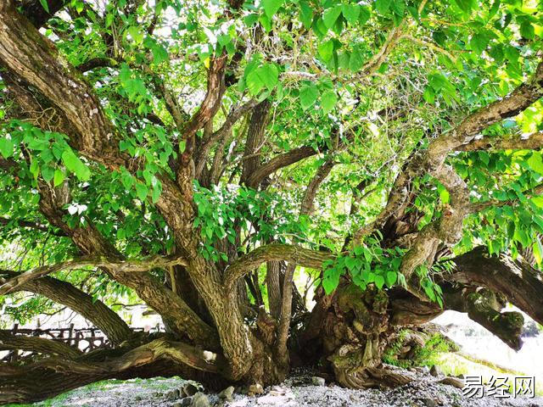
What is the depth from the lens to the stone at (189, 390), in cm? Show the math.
Edge pixels: (180, 390), (198, 390)
Physical size across the view ~ 21.7 cm
Apparent size = 198 - 180 = 18 px
Focal length ~ 380 px
Depth = focal length * physical size / apparent size = 380 * 21.7 / 18 = 458.1 cm
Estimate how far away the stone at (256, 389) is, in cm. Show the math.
Edge pixels: (247, 390), (264, 390)
Physical size across the view ~ 17.5 cm
Apparent size = 264 - 247 = 17 px
Depth = focal length * physical size / apparent size = 380 * 17.5 / 17 = 391.2 cm
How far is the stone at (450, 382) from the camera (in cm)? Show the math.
Edge pixels: (440, 379), (464, 386)
Physical size across the view ~ 29.2 cm
Apparent size = sqrt((464 - 440)**2 + (386 - 379)**2) = 25 px
Depth = focal length * physical size / apparent size = 380 * 29.2 / 25 = 443.8 cm
